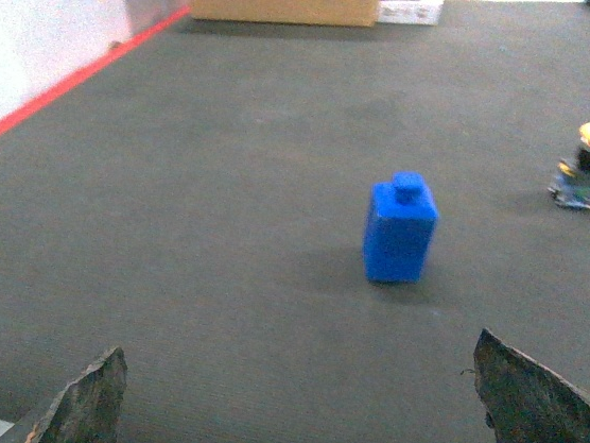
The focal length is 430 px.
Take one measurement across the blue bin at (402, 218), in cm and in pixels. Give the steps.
Physical size ≈ 9.5 cm
Endpoints: (390, 281), (411, 172)
Size in the image = √((411 − 390)² + (281 − 172)²) = 111 px
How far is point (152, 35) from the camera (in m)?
1.015
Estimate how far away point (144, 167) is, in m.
0.551
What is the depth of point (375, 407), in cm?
29.7
